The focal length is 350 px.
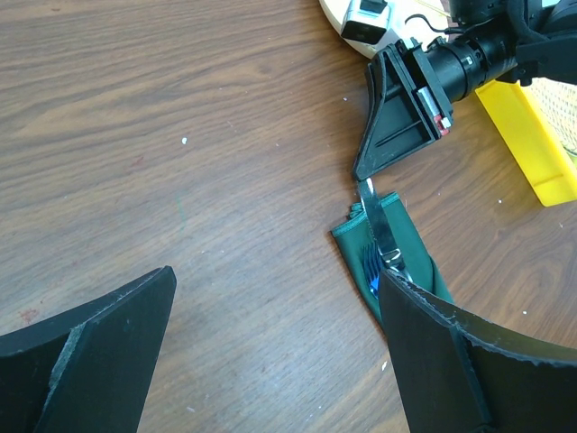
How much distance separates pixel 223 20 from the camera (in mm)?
365

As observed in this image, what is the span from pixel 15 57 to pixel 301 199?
0.261m

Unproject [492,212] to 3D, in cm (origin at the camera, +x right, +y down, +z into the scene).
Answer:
(25.3, -0.9, 44.4)

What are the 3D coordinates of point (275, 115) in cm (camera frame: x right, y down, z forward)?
(-1.9, -10.6, 35.6)

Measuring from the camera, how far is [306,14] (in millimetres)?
415

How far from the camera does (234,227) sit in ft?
1.006

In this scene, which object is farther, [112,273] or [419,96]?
[419,96]

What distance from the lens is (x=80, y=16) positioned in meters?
0.306

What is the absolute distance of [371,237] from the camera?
13.45 inches

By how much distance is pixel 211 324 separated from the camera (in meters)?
0.277

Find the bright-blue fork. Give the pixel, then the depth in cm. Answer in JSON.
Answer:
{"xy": [370, 270], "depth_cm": 33.2}

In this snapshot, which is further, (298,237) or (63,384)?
(298,237)

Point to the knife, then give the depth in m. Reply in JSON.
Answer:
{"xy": [380, 222], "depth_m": 0.349}

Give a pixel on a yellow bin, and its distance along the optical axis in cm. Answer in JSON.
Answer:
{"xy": [532, 149], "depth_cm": 46.4}

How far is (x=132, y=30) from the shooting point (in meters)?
0.321

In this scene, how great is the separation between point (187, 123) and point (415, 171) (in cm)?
25.8

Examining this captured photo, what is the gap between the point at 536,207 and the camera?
483 millimetres

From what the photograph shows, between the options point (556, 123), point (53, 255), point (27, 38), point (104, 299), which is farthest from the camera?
point (556, 123)

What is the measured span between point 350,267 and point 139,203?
7.63 inches

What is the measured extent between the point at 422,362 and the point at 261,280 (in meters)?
0.214
